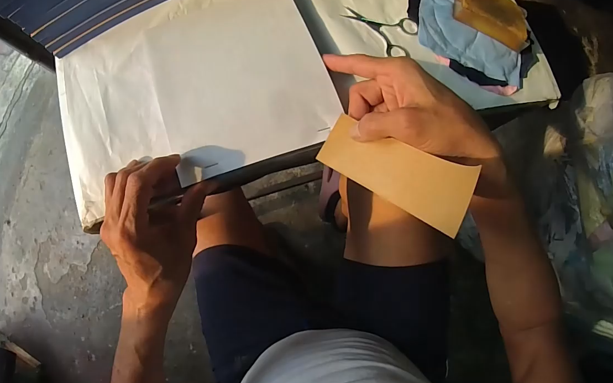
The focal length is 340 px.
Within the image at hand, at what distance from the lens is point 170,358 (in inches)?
38.79

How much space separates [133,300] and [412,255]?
12.46 inches

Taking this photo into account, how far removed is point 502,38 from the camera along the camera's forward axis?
0.318m

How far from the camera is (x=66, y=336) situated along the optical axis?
3.115 feet

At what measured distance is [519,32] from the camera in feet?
0.996

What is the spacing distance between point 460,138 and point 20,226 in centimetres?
144.0

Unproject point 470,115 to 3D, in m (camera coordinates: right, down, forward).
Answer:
(0.128, -0.062, 0.237)

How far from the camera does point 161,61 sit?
0.296 metres

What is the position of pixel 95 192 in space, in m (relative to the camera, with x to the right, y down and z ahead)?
(-0.210, -0.005, 0.294)

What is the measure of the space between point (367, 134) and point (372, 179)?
1.44 inches

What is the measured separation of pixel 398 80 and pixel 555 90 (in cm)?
27.8

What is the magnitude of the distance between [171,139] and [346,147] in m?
0.155

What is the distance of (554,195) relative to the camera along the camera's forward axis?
0.677m

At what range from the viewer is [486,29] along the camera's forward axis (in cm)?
32.2

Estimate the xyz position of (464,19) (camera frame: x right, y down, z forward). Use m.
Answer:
(0.187, -0.201, 0.323)

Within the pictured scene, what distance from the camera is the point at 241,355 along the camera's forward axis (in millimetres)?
459

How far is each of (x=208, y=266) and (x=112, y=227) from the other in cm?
35.2

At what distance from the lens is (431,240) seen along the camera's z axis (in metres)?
0.393
